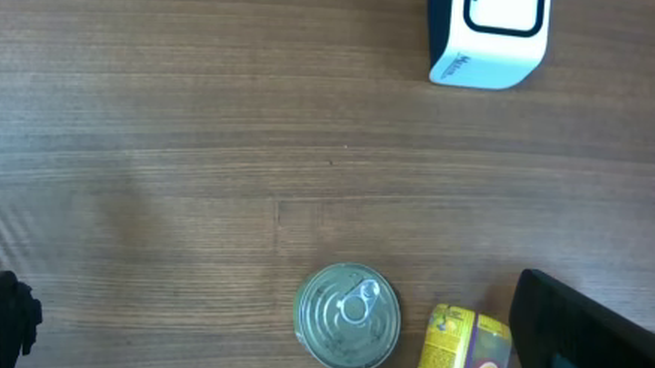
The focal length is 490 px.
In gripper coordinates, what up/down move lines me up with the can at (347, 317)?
Down: 8.1 inches.
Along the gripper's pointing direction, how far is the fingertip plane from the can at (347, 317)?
Approximately 7.2 inches.
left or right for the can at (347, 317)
Right.
